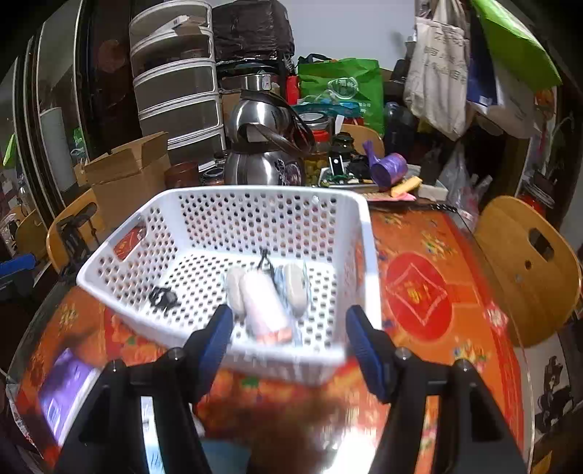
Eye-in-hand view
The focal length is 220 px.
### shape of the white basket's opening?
It's roughly rectangular with rounded corners.

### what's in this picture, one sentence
A white perforated basket holding a few small items sits on a patterned orange-red tabletop, with chairs and assorted household clutter behind it and black gripper fingers at the bottom.

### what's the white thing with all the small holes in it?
a plastic basket

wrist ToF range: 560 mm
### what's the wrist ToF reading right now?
560 mm

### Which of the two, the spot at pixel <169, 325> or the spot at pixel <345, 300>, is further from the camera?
The spot at pixel <345, 300> is further.

